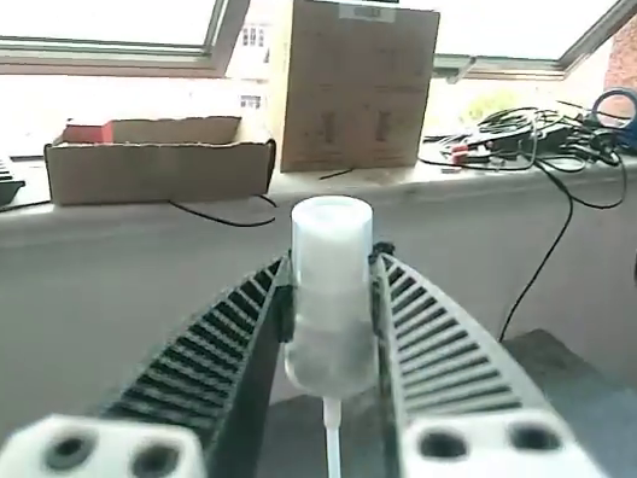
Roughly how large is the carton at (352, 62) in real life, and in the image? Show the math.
Physical size ≈ 17.2 cm
Endpoints: (343, 166), (358, 2)
Size in the image = √((358 - 343)² + (166 - 2)²) = 165 px
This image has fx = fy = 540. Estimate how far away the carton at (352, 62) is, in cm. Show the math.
Depth = focal length × physical size / size in the image = 540 × 17.2 / 165 = 56.3 cm
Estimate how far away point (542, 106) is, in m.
0.815
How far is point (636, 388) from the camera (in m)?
1.010
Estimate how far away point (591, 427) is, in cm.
62.5
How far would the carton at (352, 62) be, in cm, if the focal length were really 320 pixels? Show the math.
Depth = focal length × physical size / size in the image = 320 × 17.2 / 165 = 33.4 cm
